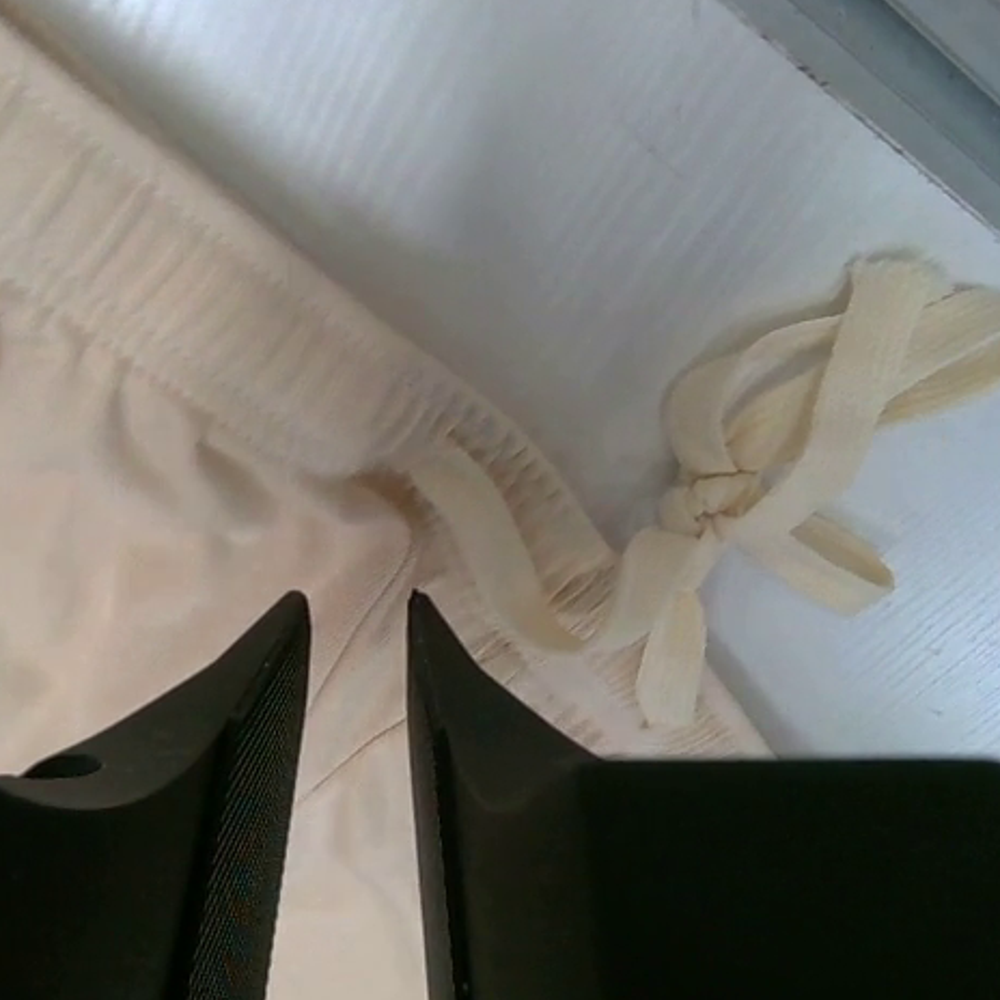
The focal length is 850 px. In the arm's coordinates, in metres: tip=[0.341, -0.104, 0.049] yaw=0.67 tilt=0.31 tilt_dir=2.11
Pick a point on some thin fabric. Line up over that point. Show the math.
Thin fabric: at (42, 417)
Spot straight below the gripper: (354, 520)
Gap right in the picture ~ -0.060 m
Gap up in the picture ~ 0.023 m
Picture right, in the arm's axes = (cos(yaw), sin(yaw)) = (cos(0.67), sin(0.67)) = (0.784, 0.621)
Picture up, in the arm's axes = (-sin(yaw), cos(yaw)) = (-0.621, 0.784)
Move = gap right * picture right + gap up * picture up = -0.060 * (0.784, 0.621) + 0.023 * (-0.621, 0.784) = (-0.061, -0.019) m
Target = tip + move = (0.341, -0.104) + (-0.061, -0.019) = (0.280, -0.123) m
Distance to move = sqrt((-0.061)**2 + (-0.019)**2) = 0.064 m
Lined up to begin with (within 0.02 m)? 0.064 >= 0.02, so no
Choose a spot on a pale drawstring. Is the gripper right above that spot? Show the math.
Pale drawstring: at (770, 423)
Spot straight below the gripper: (354, 520)
Gap right in the picture ~ 0.088 m
Gap up in the picture ~ 0.016 m
Picture right, in the arm's axes = (cos(yaw), sin(yaw)) = (cos(0.67), sin(0.67)) = (0.784, 0.621)
Picture up, in the arm's axes = (-sin(yaw), cos(yaw)) = (-0.621, 0.784)
Move = gap right * picture right + gap up * picture up = 0.088 * (0.784, 0.621) + 0.016 * (-0.621, 0.784) = (0.059, 0.067) m
Target = tip + move = (0.341, -0.104) + (0.059, 0.067) = (0.400, -0.037) m
Distance to move = sqrt(0.059**2 + 0.067**2) = 0.089 m
Lined up (within 0.02 m)? 0.089 >= 0.02, so no
